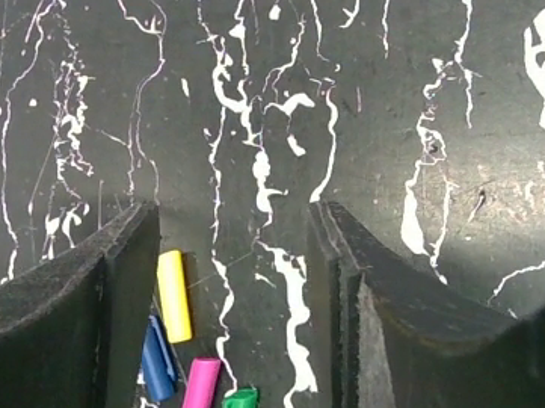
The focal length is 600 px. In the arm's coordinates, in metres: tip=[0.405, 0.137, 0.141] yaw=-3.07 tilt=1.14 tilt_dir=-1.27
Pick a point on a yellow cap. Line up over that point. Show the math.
Yellow cap: pixel (174, 298)
Going straight down, the gripper lands at: (359, 235)
Offset right in the picture: about -0.088 m
Offset up in the picture: about -0.029 m
Picture right, in the arm's axes = (cos(yaw), sin(yaw)) = (cos(-3.07), sin(-3.07)) = (-0.997, -0.072)
Picture up, in the arm's axes = (-sin(yaw), cos(yaw)) = (0.072, -0.997)
Move = offset right * picture right + offset up * picture up = -0.088 * (-0.997, -0.072) + (-0.029) * (0.072, -0.997) = (0.086, 0.035) m
New position = tip + move = (0.405, 0.137) + (0.086, 0.035) = (0.491, 0.172) m
Distance to move = sqrt(0.086^2 + 0.035^2) = 0.093 m
Already lined up (within 0.02 m)? 0.093 >= 0.02, so no
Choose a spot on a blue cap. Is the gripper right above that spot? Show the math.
Blue cap: pixel (157, 358)
Going straight down, the gripper lands at: (359, 235)
Offset right in the picture: about -0.098 m
Offset up in the picture: about -0.057 m
Picture right, in the arm's axes = (cos(yaw), sin(yaw)) = (cos(-3.07), sin(-3.07)) = (-0.997, -0.072)
Picture up, in the arm's axes = (-sin(yaw), cos(yaw)) = (0.072, -0.997)
Move = offset right * picture right + offset up * picture up = -0.098 * (-0.997, -0.072) + (-0.057) * (0.072, -0.997) = (0.094, 0.064) m
New position = tip + move = (0.405, 0.137) + (0.094, 0.064) = (0.499, 0.201) m
Distance to move = sqrt(0.094^2 + 0.064^2) = 0.114 m
Lined up (within 0.02 m)? 0.114 >= 0.02, so no
